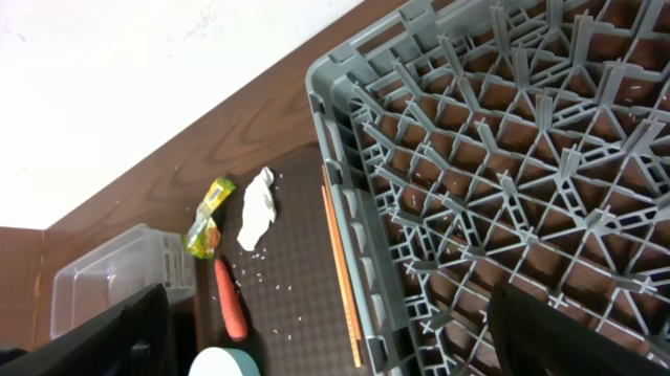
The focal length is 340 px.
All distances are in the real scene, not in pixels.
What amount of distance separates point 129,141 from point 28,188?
297mm

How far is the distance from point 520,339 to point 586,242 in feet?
1.02

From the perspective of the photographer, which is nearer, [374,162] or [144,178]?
[374,162]

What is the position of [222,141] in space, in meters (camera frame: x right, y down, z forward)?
(-0.212, -0.087, 0.640)

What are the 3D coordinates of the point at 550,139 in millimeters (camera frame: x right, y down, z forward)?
(221, -49, 348)

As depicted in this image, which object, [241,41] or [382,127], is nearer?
[382,127]

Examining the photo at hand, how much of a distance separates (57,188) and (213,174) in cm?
46.8

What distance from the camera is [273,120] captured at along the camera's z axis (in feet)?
1.91

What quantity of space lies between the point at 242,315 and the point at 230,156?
278 millimetres

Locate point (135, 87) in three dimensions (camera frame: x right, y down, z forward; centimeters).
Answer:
(-34.3, -17.3, 57.7)

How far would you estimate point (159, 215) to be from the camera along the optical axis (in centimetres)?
70.1

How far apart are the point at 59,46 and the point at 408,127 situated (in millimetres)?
505

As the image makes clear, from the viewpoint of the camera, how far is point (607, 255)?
12.16 inches

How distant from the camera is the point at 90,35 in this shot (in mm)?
472

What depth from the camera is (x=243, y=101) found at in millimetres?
632

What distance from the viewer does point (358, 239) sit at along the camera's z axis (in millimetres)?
366

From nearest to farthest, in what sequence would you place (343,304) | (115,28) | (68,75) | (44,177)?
(343,304) < (115,28) < (68,75) < (44,177)

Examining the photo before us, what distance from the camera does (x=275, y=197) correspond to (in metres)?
0.54

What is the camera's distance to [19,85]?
51.9 centimetres

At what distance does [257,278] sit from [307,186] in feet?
0.54

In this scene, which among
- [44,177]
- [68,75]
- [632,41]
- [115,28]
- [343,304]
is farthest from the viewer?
[44,177]

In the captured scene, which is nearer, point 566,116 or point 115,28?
point 566,116

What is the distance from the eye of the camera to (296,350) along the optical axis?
1.534ft
